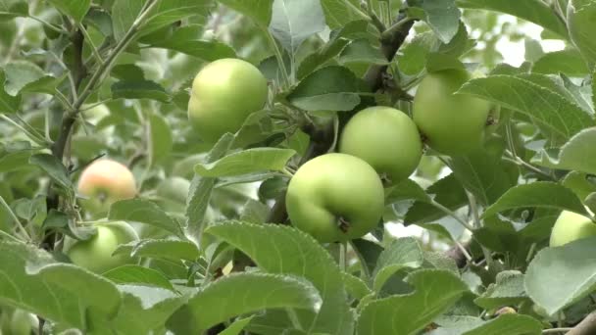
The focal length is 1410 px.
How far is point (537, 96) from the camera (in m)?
0.93
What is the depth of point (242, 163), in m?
0.92
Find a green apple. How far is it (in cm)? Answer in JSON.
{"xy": [335, 198], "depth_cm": 93.8}
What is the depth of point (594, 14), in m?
0.95
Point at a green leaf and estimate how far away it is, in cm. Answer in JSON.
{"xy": [531, 102], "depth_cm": 93.7}
